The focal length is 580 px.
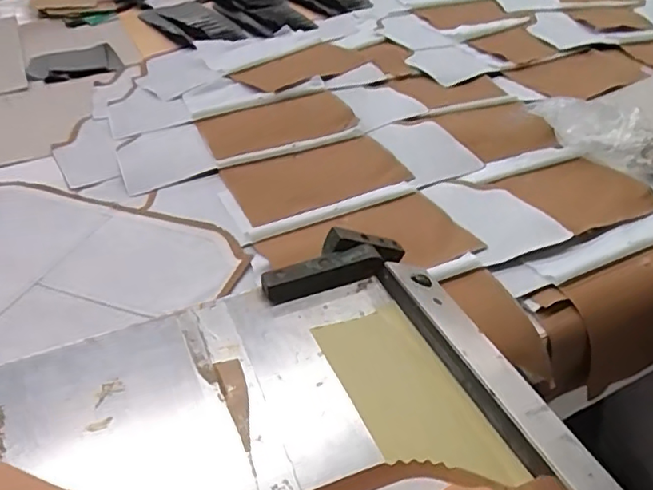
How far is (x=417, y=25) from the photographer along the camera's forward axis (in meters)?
1.114

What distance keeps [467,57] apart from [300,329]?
809mm

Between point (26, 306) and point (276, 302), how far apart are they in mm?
313

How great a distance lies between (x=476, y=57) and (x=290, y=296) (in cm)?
79.1

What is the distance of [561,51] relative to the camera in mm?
1024

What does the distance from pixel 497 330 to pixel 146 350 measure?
361 mm

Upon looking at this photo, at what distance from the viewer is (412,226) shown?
2.011 ft

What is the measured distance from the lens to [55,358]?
22.98 inches

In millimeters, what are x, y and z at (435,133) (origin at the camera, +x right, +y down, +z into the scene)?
(147, -151, 786)

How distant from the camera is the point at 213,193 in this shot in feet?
2.237

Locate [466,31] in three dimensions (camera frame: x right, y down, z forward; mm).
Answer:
(265, -406, 1103)

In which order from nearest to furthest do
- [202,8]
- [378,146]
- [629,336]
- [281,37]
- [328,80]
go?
[629,336], [378,146], [328,80], [281,37], [202,8]

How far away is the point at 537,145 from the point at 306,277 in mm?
523

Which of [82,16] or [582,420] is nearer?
[582,420]

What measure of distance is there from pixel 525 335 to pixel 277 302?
0.248m

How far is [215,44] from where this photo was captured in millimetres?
1032

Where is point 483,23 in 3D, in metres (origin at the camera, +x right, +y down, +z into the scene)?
(0.304, -0.429, 1.126)

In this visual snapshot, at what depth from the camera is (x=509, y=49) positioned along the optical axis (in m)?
1.039

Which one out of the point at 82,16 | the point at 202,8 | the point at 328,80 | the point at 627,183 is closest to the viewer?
the point at 627,183

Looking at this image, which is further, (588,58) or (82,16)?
(82,16)

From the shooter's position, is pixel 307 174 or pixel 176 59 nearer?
pixel 307 174

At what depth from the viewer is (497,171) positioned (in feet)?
2.337

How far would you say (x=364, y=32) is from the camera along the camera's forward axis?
111.4 centimetres
